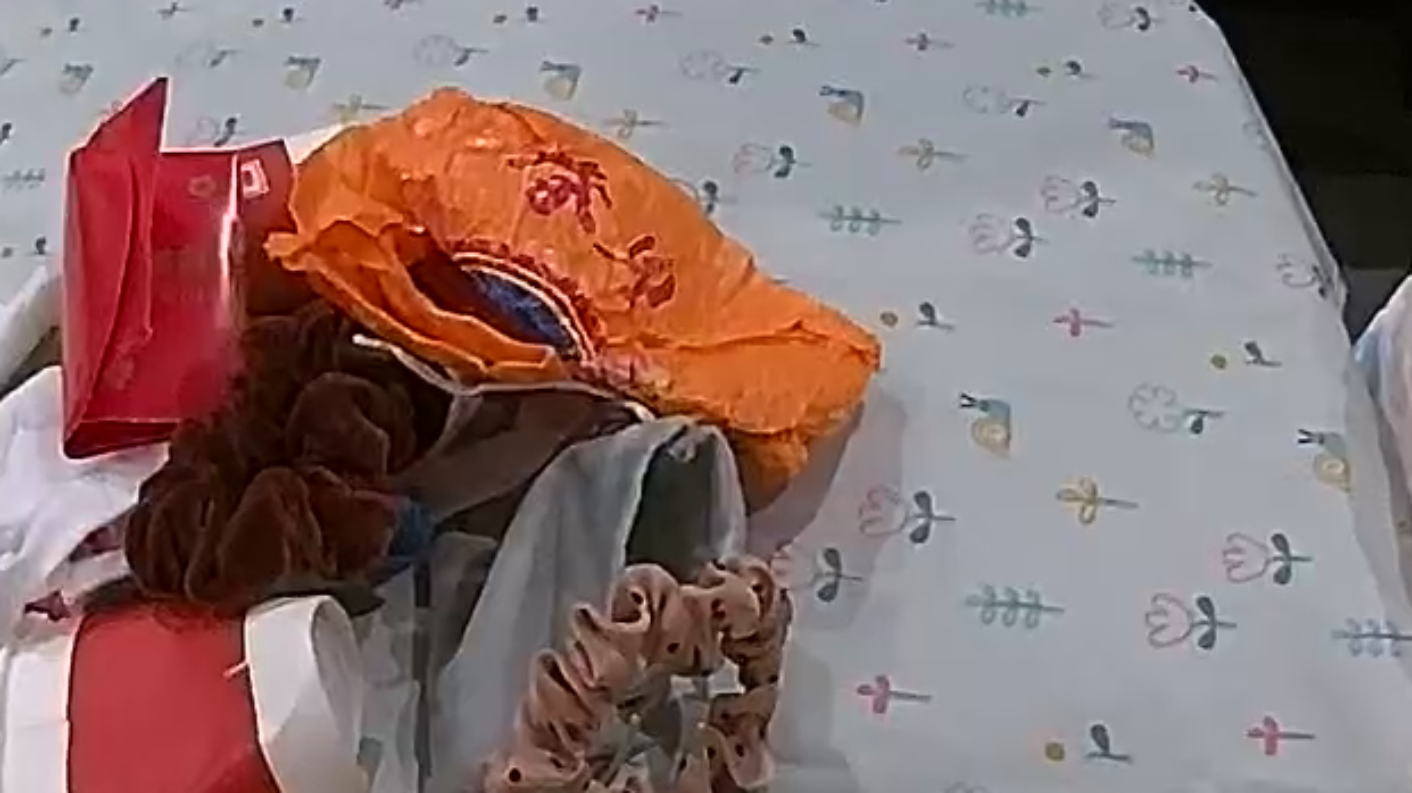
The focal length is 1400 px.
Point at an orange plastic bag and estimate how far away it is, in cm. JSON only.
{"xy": [517, 253], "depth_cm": 33.6}
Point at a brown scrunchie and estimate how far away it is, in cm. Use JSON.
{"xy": [683, 632], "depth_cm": 27.3}
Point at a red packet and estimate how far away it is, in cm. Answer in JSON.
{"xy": [164, 221], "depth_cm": 35.4}
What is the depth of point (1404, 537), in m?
0.333
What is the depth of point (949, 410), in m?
0.372
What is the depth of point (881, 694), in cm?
32.5
